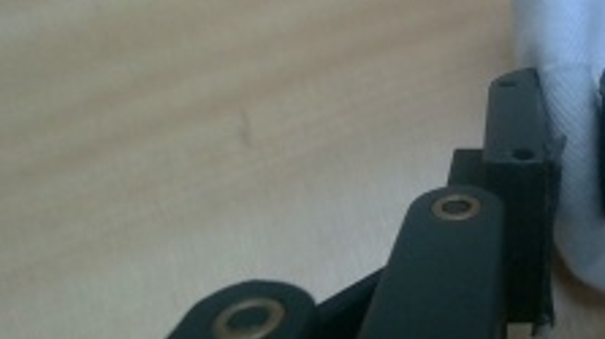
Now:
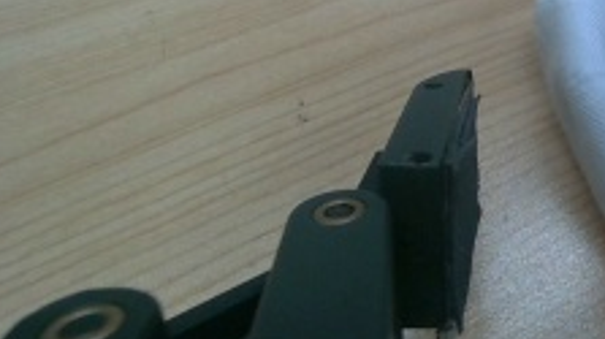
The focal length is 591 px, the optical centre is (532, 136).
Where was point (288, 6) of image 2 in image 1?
[243, 4]
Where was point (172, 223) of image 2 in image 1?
[97, 250]
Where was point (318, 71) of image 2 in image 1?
[267, 84]
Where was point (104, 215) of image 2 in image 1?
[29, 236]
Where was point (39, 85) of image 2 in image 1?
out of view
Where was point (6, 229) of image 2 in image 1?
out of view
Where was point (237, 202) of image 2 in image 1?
[166, 231]
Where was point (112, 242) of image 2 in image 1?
[34, 268]
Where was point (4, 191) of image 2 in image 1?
out of view
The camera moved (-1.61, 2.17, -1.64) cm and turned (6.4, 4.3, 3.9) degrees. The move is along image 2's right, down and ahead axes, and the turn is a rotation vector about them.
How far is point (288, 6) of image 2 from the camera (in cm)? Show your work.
Match in image 1: (243, 4)
Lens distortion: small
Corrected for the turn = (243, 4) rotated by (-6.4, -4.3, -3.9) degrees = (185, 90)
Parallax in x = 185 - 288 = -103 px
Pixels from centre = 185 - 532 = -347 px
Depth = (focal length * move right - pixels from centre * move ahead) / parallax = (591 * (-1.61) - (-347) * (-1.64)) / (-103) = (-951.51 - 569.08) / (-103) = -1520.59 / (-103) = 14.8 cm
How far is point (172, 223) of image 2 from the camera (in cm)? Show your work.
Match in image 1: (97, 250)
Lens distortion: small
Corrected for the turn = (97, 250) rotated by (-6.4, -4.3, -3.9) degrees = (21, 364)
Parallax in x = 21 - 172 = -151 px
Pixels from centre = 21 - 532 = -511 px
Depth = (focal length * move right - pixels from centre * move ahead) / parallax = (591 * (-1.61) - (-511) * (-1.64)) / (-151) = (-951.51 - 838.04) / (-151) = -1789.55 / (-151) = 11.9 cm
